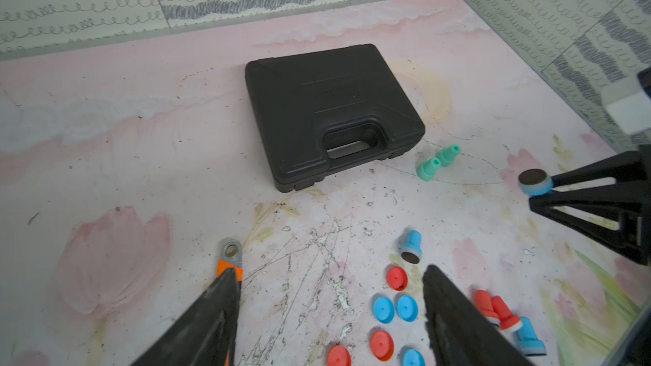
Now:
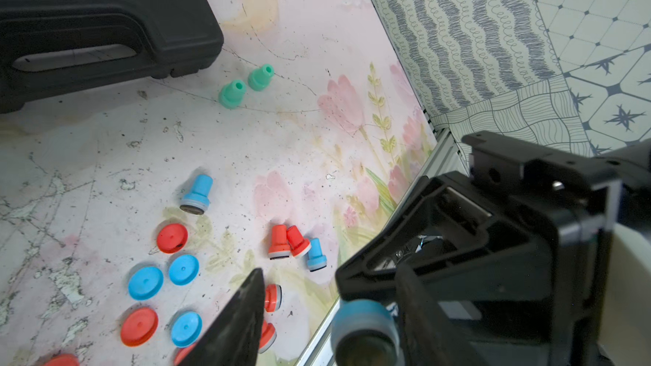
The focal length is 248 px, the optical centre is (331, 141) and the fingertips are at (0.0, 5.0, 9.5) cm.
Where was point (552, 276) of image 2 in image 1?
out of view
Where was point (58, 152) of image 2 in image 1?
[335, 206]
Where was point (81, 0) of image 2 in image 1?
[356, 119]
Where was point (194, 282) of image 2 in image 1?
[414, 323]
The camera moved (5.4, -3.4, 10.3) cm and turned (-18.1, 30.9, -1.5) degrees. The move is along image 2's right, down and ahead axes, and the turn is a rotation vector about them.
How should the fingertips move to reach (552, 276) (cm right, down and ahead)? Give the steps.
Match in image 1: out of view, so can't triangulate
Estimated depth ≈ 9.2 cm
Right of the camera ≈ 8.3 cm
Down from the camera ≈ 4.8 cm
Offset = (right, down, depth) − fingertips = (8.3, 4.8, 9.2) − (0.0, 5.0, 9.5) = (8.3, -0.2, -0.3) cm
Between the fingers? no
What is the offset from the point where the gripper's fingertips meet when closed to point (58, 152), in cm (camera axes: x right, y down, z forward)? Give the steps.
Match in image 1: (335, 206)
Lens distortion: small
Corrected for the turn = (335, 206) rotated by (18.1, -30.9, 1.5) degrees = (188, 126)
Shift in x = 188 − 58 = 130 px
Pixels from centre = 188 − 331 = -143 px
Depth = (focal length × move right − pixels from centre × move ahead) / shift = (248 × 5.4 − (-143) × 10.3) / 130 = (1339.2 − (-1472.9)) / 130 = 2812.1 / 130 = 21.6 cm
Right of the camera = (x − centre x) × depth / focal length = (58 − 331) × 21.6 / 248 = -23.8 cm
Down from the camera = (y − centre y) × depth / focal length = (152 − 141) × 21.6 / 248 = 1.0 cm
Offset = (right, down, depth) − fingertips = (-23.8, 1.0, 21.6) − (0.0, 5.0, 9.5) = (-23.8, -4.0, 12.1) cm
Between the fingers? no
